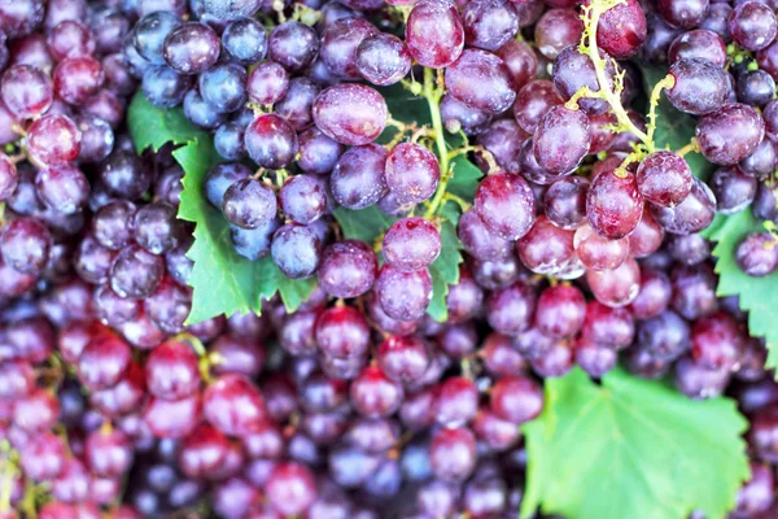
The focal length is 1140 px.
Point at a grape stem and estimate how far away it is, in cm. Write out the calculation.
Pixel: (438, 139)
Edge pixels: (431, 69), (433, 214)
Size in pixels = √((433 − 431)² + (214 − 69)²) = 145 px
True size ≈ 4.4 cm
Depth = focal length × true size / size in pixels = 1140 × 4.4 / 145 = 34.6 cm
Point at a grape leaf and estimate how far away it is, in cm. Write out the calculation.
Pixel: (213, 229)
Edge pixels: (143, 96), (257, 312)
Size in pixels = √((257 − 143)² + (312 − 96)²) = 244 px
True size ≈ 7.8 cm
Depth = focal length × true size / size in pixels = 1140 × 7.8 / 244 = 36.4 cm
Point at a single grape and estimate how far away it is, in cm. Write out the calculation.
Pixel: (480, 82)
Edge pixels: (451, 64), (512, 101)
Size in pixels = √((512 − 451)² + (101 − 64)²) = 71 px
True size ≈ 2.1 cm
Depth = focal length × true size / size in pixels = 1140 × 2.1 / 71 = 33.7 cm
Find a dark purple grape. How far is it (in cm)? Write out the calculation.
Pixel: (350, 113)
Edge pixels: (314, 121), (385, 105)
Size in pixels = √((385 − 314)² + (121 − 105)²) = 73 px
True size ≈ 2.1 cm
Depth = focal length × true size / size in pixels = 1140 × 2.1 / 73 = 32.8 cm
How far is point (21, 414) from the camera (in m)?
0.42
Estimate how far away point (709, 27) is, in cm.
35.1
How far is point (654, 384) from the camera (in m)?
0.43
